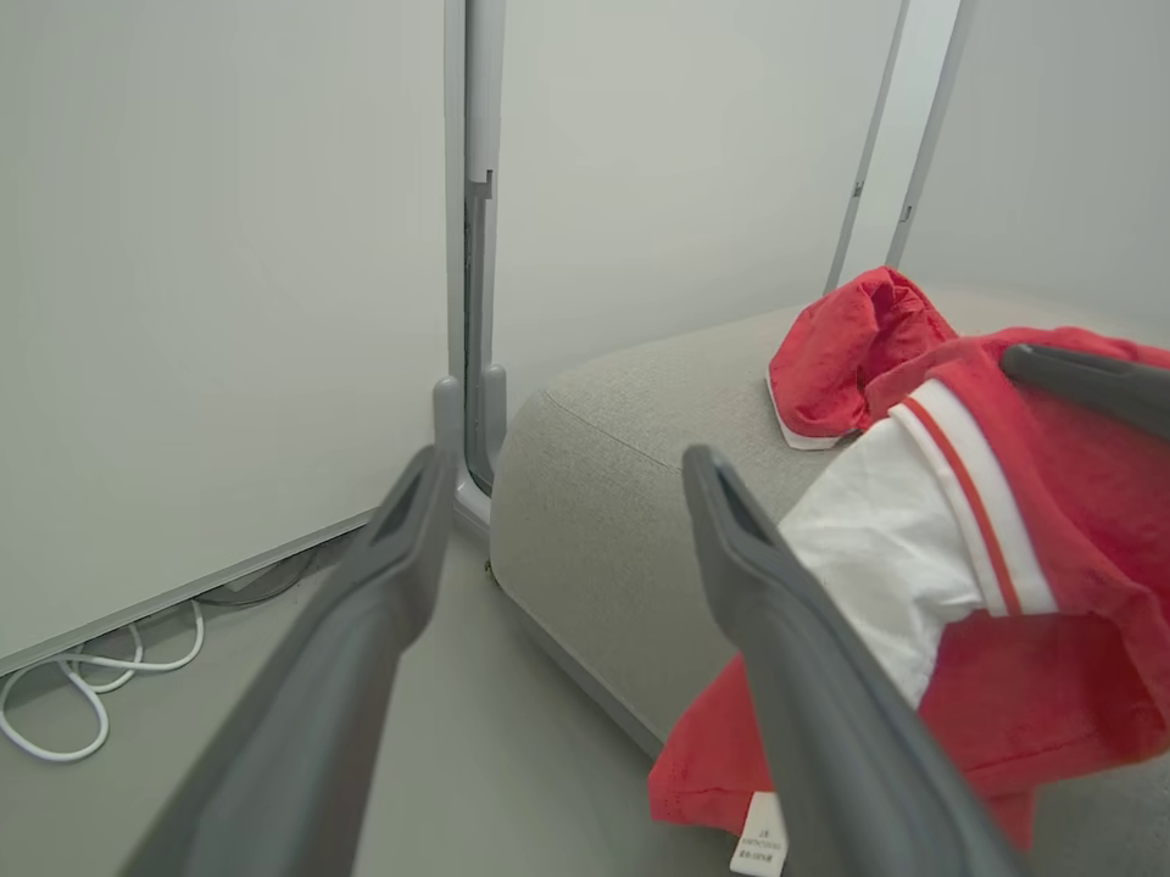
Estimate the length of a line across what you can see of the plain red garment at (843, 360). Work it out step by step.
Physical span ≈ 13.9 cm
Edges: (780, 424), (918, 286)
Span in pixels = √((918 − 780)² + (424 − 286)²) = 195 px
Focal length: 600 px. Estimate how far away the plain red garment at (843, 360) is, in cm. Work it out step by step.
Distance from the camera = focal length × physical span ÷ span in pixels = 600 × 13.9 ÷ 195 = 42.8 cm
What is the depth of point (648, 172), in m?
0.906
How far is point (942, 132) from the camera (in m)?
1.252
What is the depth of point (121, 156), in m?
0.470
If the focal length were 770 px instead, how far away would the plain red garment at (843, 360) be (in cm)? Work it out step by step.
Distance from the camera = focal length × physical span ÷ span in pixels = 770 × 13.9 ÷ 195 = 54.9 cm
